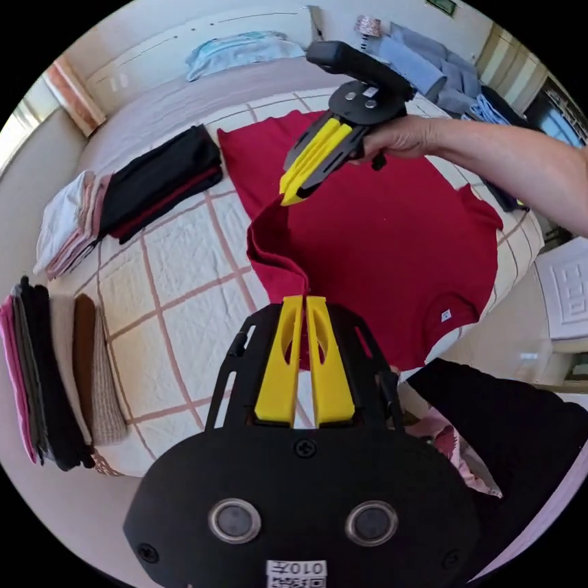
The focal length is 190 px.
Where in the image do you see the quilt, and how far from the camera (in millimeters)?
(172, 267), 379 millimeters

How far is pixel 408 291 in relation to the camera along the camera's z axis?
0.34 m

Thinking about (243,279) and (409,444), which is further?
(243,279)

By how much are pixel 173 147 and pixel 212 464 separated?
0.68m

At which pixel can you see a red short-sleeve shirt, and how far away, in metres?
(383, 239), 0.363 metres

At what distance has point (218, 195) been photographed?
16.06 inches

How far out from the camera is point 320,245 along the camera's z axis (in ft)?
1.19

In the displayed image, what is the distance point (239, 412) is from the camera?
0.196 ft

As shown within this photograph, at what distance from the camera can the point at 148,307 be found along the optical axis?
1.189ft

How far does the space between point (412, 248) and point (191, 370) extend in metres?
0.52

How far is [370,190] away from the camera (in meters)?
0.39

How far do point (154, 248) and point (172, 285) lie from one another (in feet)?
0.39

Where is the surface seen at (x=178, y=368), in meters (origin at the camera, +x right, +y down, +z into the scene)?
(-0.236, 0.148, 0.332)

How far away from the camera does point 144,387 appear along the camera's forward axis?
32.2cm

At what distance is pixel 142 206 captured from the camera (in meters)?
0.35

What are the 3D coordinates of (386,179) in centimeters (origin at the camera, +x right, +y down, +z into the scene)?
(22.7, -28.6, 39.5)

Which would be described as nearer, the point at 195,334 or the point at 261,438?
the point at 261,438

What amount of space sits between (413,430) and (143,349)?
38.00 inches

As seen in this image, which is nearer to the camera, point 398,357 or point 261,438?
point 261,438
